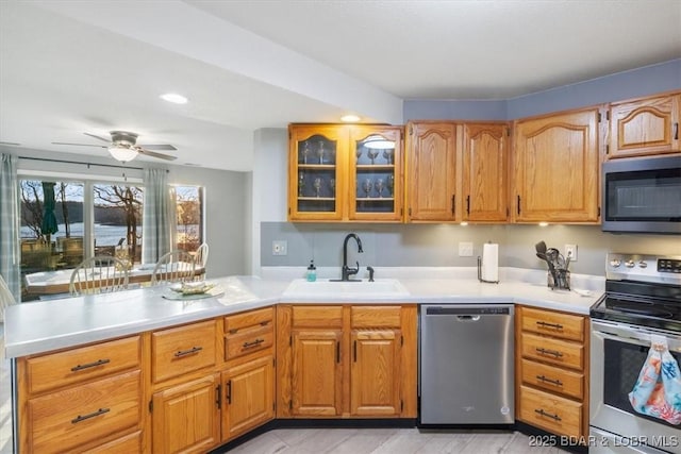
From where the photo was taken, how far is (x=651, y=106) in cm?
190

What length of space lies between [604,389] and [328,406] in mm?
1602

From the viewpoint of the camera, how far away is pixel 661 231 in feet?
6.02

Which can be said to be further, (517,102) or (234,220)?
(234,220)

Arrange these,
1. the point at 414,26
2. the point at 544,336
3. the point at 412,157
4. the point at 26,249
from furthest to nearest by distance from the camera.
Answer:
the point at 26,249 → the point at 412,157 → the point at 544,336 → the point at 414,26

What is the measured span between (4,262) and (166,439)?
13.7 feet

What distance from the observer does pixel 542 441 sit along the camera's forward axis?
2008 mm

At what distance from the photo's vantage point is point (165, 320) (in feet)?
5.20

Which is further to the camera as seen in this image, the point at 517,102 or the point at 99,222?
the point at 99,222

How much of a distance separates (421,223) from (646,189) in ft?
4.52

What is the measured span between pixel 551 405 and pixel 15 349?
8.82ft

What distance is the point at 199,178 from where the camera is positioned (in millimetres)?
6027

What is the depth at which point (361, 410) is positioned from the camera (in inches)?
83.0

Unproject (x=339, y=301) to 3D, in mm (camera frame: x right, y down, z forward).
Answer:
(-3, 486, 2088)

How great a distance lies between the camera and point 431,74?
2189 mm

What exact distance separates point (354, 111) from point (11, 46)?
5.93 feet

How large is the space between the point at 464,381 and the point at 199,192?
5.62m

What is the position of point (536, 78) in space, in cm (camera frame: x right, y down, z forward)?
(137, -104, 223)

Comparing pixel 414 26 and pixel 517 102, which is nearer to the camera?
pixel 414 26

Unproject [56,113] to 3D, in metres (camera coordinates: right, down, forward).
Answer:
(-2.43, -0.97, 2.74)

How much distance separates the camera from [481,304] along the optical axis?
2.08m

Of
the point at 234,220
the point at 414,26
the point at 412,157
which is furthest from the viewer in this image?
the point at 234,220

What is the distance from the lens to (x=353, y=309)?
6.88 feet
